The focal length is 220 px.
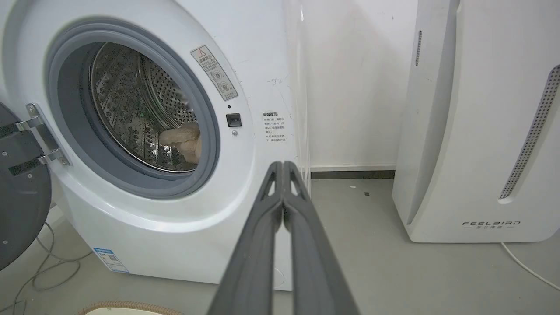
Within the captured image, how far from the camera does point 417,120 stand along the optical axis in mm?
540

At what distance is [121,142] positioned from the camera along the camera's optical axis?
53.0 centimetres

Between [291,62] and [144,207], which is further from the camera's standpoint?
[144,207]

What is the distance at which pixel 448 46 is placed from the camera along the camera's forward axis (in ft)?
1.311

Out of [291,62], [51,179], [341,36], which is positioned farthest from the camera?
[341,36]

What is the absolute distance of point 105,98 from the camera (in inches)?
19.52

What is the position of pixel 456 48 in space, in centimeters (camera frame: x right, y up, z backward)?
(33.1, 20.1, -38.4)

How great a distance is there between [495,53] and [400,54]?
35.0cm

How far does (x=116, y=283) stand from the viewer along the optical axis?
639 mm

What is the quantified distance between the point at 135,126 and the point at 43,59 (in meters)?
0.251

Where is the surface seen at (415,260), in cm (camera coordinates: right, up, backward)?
(38.9, -29.6, -60.1)

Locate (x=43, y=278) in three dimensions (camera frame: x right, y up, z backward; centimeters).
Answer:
(-80.2, -41.6, -67.7)

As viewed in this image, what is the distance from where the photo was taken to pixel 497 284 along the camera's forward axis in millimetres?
508

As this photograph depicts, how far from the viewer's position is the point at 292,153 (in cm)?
33.9

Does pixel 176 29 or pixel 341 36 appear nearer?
pixel 176 29

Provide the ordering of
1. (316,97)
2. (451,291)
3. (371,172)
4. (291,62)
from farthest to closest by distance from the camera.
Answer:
(371,172) > (316,97) > (451,291) > (291,62)

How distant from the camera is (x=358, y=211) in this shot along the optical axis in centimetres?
78.8

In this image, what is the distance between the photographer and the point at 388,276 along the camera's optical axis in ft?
1.880

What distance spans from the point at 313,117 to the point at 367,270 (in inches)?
21.38

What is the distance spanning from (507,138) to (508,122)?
0.039m

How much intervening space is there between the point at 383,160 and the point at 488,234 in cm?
39.8

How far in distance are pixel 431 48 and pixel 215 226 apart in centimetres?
59.4

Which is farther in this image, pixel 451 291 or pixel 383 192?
pixel 383 192
